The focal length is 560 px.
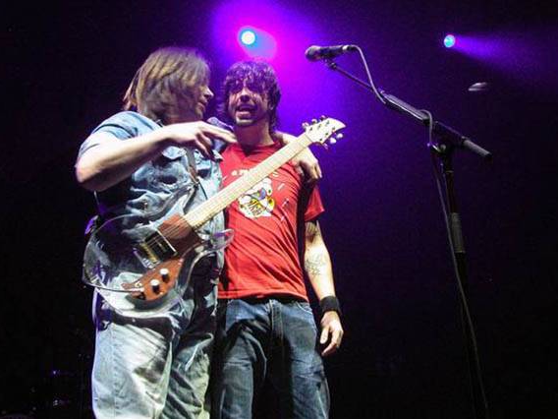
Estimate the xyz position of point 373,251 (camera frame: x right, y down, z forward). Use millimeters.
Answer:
(854, 376, 5084)

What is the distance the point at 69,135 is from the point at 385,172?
111 inches

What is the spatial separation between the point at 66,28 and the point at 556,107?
13.4 ft

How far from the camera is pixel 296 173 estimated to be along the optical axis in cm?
254

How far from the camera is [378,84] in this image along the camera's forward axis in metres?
4.91

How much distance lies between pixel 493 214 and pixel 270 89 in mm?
3087

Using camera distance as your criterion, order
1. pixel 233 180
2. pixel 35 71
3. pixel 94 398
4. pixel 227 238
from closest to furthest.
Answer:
pixel 94 398
pixel 227 238
pixel 233 180
pixel 35 71

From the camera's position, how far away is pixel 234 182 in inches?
82.9

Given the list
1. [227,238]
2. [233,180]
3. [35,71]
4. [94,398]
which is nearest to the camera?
[94,398]

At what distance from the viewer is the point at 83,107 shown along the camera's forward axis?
15.7 ft

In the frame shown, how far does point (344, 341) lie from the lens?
4.78 metres

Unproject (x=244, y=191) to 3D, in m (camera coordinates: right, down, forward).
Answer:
(-0.13, -0.07, 2.09)

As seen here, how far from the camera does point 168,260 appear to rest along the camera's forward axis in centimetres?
177

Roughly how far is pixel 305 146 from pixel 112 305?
1114 millimetres

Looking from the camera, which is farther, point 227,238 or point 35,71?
point 35,71

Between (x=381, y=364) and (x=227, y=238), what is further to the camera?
(x=381, y=364)

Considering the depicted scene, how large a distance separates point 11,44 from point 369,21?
9.19 feet

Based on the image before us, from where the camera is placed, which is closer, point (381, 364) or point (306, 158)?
point (306, 158)

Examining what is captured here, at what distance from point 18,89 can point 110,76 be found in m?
0.75

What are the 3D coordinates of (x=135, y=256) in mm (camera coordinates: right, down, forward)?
(-446, 145, 1751)

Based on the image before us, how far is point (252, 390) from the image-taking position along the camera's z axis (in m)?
2.08

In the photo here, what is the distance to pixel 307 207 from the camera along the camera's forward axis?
2.55 metres

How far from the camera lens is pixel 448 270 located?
494 cm
